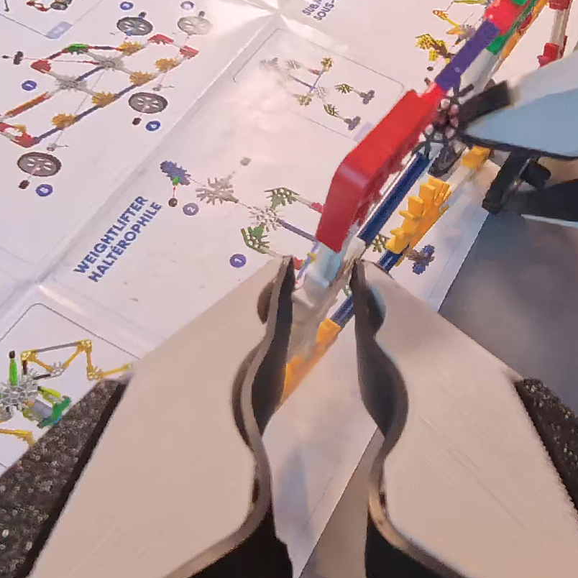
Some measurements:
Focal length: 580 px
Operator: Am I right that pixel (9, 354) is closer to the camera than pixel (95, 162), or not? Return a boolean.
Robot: true
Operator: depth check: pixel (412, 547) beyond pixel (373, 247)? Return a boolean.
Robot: false
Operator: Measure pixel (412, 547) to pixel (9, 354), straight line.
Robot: approx. 195 mm
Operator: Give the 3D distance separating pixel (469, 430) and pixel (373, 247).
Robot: approx. 171 mm
